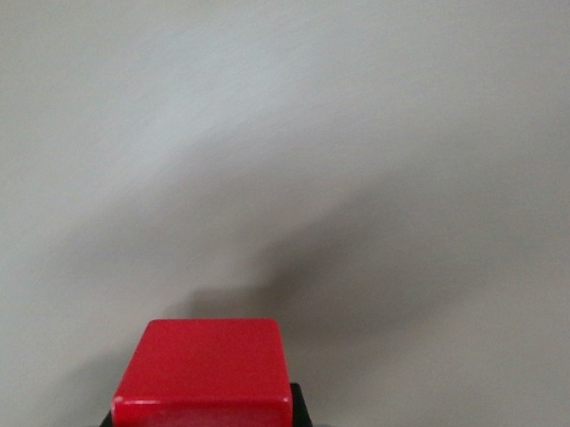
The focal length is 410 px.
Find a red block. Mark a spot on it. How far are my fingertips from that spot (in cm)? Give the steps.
Where the fingertips would meet: at (211, 404), depth ≈ 16.4 cm
Red block: at (202, 404), depth ≈ 11.0 cm
Ahead = object depth - fingertip depth = 11.0 - 16.4 = -5.4 cm
Right of the fingertips ≈ 0.1 cm
Down from the fingertips ≈ -2.1 cm
Distance = √(ahead² + right² + down²) = √((-5.4)² + 0.1² + (-2.1)²) = 5.8 cm
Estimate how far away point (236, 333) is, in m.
0.144
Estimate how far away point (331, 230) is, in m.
0.190
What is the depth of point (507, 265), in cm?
19.4
